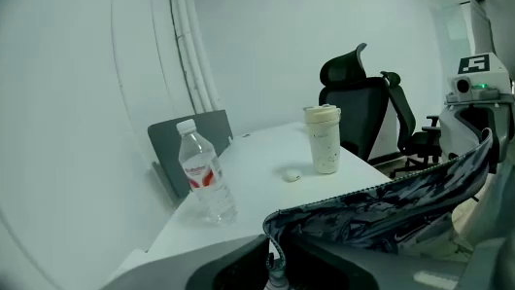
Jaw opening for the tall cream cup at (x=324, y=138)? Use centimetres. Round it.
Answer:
Around 8 centimetres
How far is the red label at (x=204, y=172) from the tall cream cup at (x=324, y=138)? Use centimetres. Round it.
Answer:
Around 28 centimetres
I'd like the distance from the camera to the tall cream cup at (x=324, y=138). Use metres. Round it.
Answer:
Around 0.35 metres
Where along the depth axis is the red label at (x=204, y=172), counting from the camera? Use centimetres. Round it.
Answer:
Around 24 centimetres
